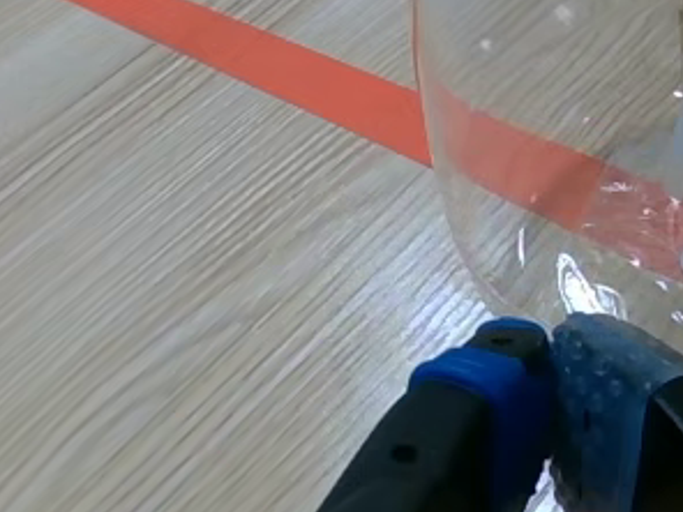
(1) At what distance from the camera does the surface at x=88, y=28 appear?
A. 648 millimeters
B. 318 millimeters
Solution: B. 318 millimeters
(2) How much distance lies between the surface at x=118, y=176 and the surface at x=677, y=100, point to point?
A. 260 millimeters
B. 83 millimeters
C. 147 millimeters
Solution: C. 147 millimeters
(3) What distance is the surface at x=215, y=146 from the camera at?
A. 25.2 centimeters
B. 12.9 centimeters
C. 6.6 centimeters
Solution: A. 25.2 centimeters
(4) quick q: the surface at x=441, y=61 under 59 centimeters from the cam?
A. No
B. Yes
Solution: B. Yes
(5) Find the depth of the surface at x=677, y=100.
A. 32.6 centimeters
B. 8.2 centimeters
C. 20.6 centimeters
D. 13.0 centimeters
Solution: C. 20.6 centimeters
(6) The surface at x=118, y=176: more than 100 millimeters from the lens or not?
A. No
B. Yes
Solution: B. Yes
